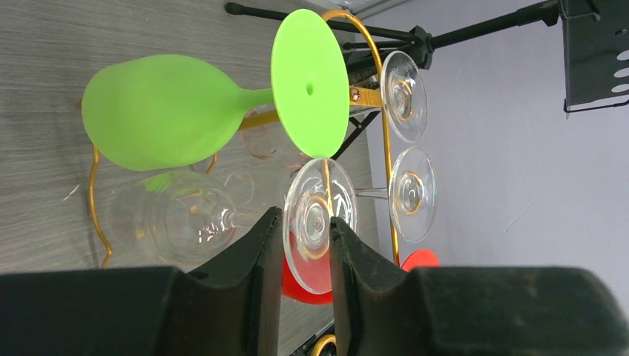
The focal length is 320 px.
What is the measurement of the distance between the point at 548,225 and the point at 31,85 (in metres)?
0.906

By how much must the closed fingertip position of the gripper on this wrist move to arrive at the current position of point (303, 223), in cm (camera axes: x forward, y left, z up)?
(0.6, 0.2, -0.3)

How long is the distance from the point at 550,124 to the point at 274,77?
72.4 centimetres

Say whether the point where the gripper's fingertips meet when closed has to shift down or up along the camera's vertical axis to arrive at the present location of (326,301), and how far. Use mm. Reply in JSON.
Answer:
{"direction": "down", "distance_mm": 105}

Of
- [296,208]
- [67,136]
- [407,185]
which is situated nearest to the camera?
[296,208]

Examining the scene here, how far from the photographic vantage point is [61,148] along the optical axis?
356 millimetres

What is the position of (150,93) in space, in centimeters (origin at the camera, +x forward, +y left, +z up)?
(19.1, 9.9, 5.1)

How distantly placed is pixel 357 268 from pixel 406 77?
0.667 ft

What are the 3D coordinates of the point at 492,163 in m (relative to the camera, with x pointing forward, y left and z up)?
(0.735, -0.409, 0.035)

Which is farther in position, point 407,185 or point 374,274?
point 407,185

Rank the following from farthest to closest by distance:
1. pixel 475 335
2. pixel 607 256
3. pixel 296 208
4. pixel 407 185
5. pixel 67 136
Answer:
pixel 607 256 > pixel 67 136 > pixel 407 185 > pixel 296 208 > pixel 475 335

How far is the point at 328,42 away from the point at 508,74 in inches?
26.42

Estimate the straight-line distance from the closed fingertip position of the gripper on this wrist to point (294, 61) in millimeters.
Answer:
76

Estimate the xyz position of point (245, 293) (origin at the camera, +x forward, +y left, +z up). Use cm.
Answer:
(6.1, 1.3, -2.2)

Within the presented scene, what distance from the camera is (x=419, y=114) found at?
257mm

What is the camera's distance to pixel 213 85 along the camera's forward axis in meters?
0.192

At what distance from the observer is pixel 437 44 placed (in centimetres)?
50.1

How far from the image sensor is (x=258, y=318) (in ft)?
0.248

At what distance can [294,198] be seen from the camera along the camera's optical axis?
0.152m

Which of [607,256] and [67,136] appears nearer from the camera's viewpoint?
[67,136]

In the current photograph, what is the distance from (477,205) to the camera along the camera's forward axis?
2.521 feet

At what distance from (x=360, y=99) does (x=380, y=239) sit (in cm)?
74.7

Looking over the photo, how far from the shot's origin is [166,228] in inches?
8.60

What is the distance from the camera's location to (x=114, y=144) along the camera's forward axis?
0.213 metres

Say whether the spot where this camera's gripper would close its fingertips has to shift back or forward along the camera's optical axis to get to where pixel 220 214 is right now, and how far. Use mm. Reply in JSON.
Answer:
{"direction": "forward", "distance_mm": 70}

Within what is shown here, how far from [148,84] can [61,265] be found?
285 millimetres

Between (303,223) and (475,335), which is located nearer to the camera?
(475,335)
